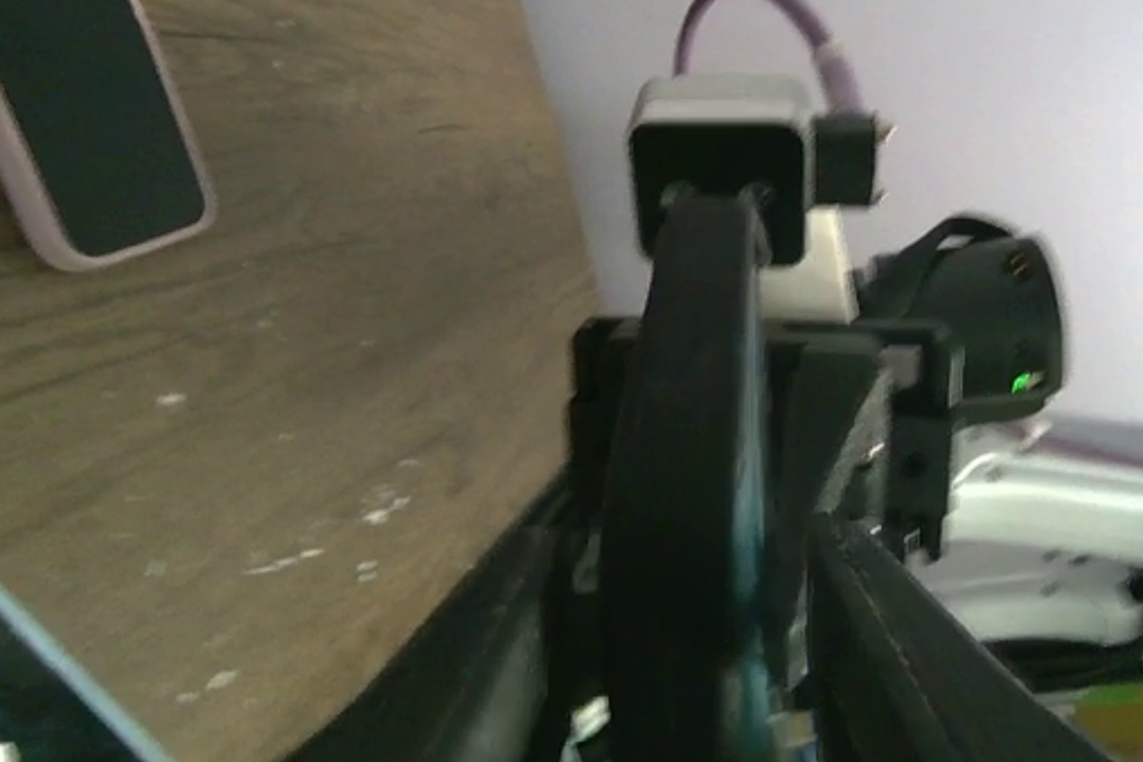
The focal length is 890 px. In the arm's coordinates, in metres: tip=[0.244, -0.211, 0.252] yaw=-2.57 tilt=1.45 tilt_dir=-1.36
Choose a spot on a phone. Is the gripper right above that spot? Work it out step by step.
Phone: pixel (59, 71)
Where the gripper would land: (688, 575)
Gap right in the picture ≈ 0.005 m (measured parallel to the ground, though from here the point appears left of the landing spot)
Gap up in the picture ≈ 0.213 m
Picture right, in the arm's axes = (cos(yaw), sin(yaw)) = (cos(-2.57), sin(-2.57)) = (-0.841, -0.541)
Picture up, in the arm's axes = (-sin(yaw), cos(yaw)) = (0.541, -0.841)
Move = gap right × picture right + gap up × picture up = 0.005 × (-0.841, -0.541) + 0.213 × (0.541, -0.841) = (0.111, -0.182) m
Target = tip + move = (0.244, -0.211) + (0.111, -0.182) = (0.355, -0.393) m
Distance to move = √(0.111² + (-0.182)²) = 0.213 m
Lined up (within 0.02 m)? 0.213 ≥ 0.02, so no
